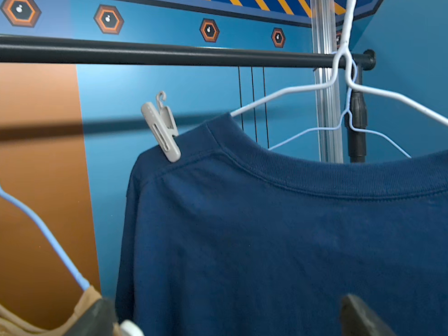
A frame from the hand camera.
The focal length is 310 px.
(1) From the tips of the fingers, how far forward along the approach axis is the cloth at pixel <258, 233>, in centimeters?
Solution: Approximately 12.7 centimeters.
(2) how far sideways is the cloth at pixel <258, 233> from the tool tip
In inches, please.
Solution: Estimate: 0.9 inches to the right.
